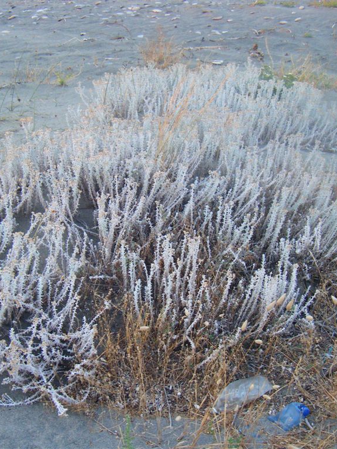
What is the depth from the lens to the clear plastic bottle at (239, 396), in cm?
203.3
